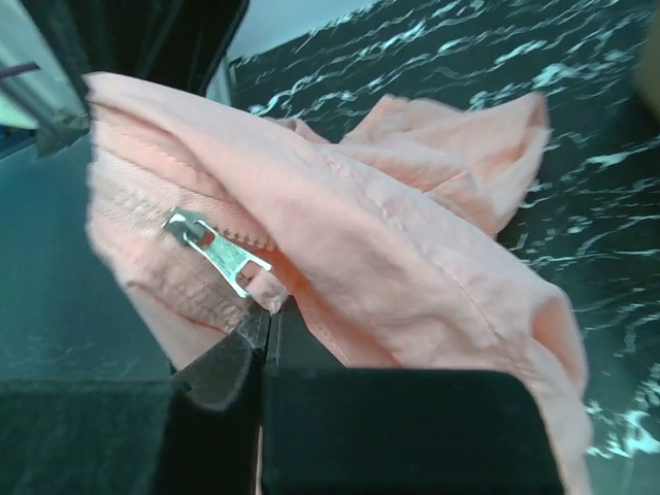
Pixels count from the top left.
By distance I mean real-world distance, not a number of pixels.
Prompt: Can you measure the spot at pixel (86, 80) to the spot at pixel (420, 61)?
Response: About 50.9 centimetres.

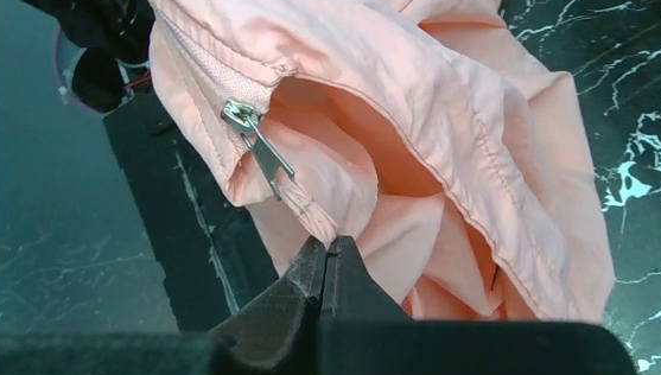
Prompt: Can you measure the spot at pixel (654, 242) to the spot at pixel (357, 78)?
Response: About 29.8 centimetres.

